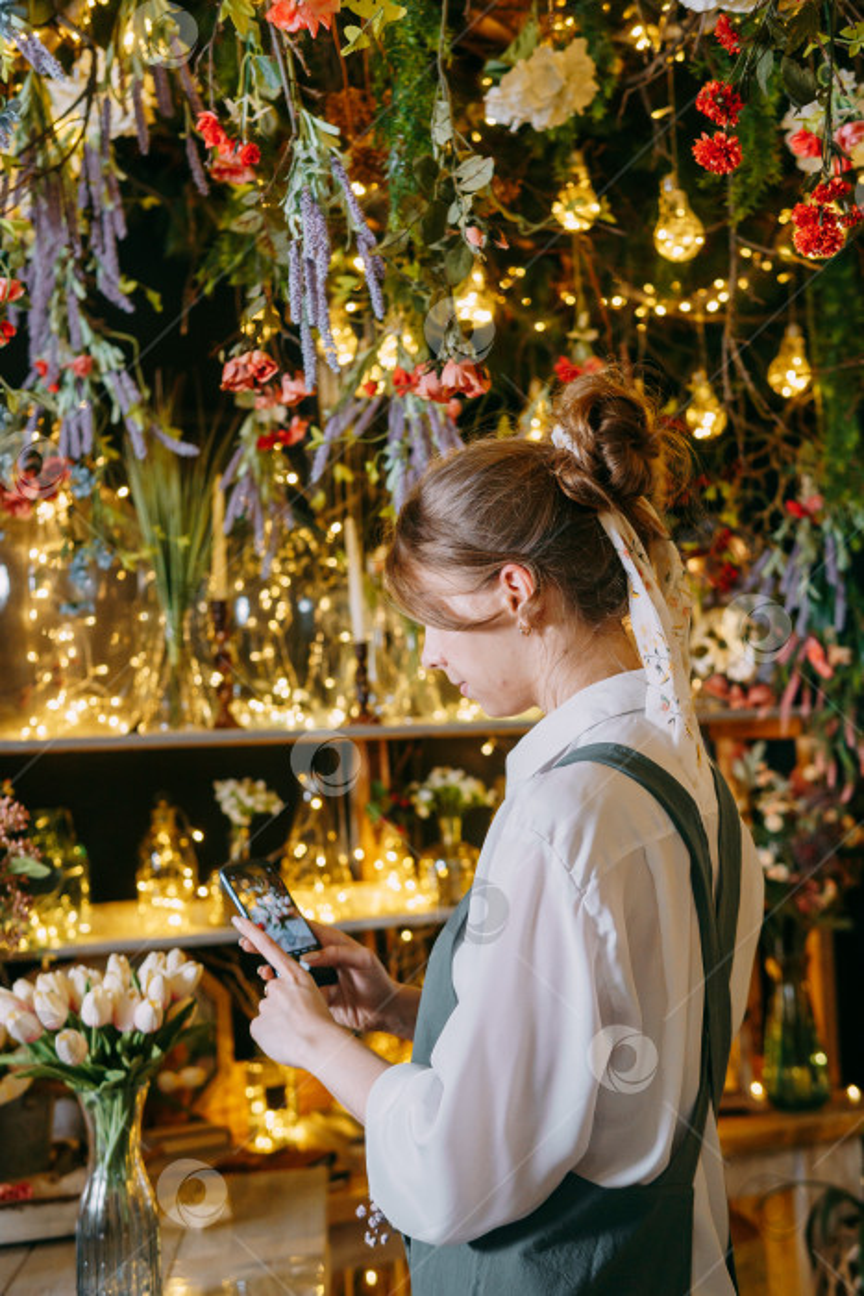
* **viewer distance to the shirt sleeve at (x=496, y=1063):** 1.37 m
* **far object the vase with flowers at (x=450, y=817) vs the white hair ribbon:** the vase with flowers
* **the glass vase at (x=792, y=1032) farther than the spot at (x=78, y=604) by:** 0.47 m
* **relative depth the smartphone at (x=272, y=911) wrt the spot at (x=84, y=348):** -0.48 m
